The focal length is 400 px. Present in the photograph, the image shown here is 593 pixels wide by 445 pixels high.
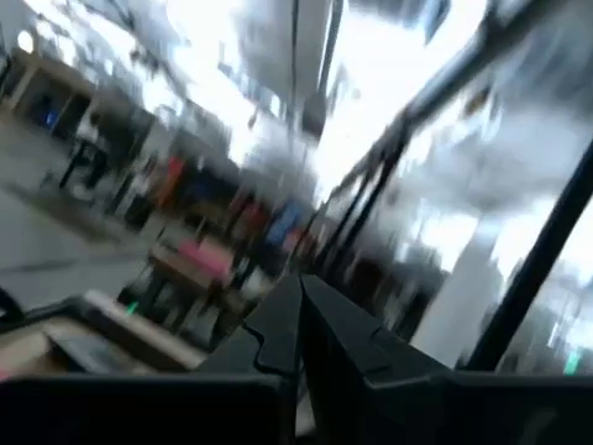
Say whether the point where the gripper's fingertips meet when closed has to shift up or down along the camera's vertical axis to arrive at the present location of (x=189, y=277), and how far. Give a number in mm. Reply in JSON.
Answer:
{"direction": "down", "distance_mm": 228}

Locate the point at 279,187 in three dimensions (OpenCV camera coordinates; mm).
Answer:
(-212, -432, 4926)

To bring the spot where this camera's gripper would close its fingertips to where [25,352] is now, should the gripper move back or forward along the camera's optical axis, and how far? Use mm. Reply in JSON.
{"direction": "forward", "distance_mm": 453}

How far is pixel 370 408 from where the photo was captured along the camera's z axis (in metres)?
0.06

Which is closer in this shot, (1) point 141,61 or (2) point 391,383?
(2) point 391,383

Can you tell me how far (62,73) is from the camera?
4.97 m

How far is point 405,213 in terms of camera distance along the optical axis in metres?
4.49

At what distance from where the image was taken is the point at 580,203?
747 millimetres

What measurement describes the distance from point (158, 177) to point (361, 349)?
5311 mm

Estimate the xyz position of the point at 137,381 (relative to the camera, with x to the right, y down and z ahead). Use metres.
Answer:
(-0.013, 0.013, 0.033)

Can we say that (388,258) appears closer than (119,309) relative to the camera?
No

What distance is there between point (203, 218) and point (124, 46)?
2.44 metres

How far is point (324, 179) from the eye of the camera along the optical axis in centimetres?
495.0

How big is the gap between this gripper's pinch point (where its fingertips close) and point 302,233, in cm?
367.5

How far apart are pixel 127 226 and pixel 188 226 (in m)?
0.80

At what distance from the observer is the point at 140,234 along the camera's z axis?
16.403ft

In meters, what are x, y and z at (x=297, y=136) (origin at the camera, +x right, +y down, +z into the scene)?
(0.000, -1.053, 4.937)

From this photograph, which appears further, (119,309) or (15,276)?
(15,276)

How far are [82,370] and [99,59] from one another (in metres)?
5.45

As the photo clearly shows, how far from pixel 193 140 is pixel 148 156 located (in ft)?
2.04

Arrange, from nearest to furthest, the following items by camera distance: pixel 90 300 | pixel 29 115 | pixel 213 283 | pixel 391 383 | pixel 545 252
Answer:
pixel 391 383, pixel 545 252, pixel 90 300, pixel 213 283, pixel 29 115

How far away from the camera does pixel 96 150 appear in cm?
504.4

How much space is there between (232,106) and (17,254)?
2.99 m

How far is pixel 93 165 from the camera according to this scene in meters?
5.04

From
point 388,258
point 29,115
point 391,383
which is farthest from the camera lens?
point 29,115

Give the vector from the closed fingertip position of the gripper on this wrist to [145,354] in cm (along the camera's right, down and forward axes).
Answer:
(-29.5, 23.4, 64.0)

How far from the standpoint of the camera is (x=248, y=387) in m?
0.03
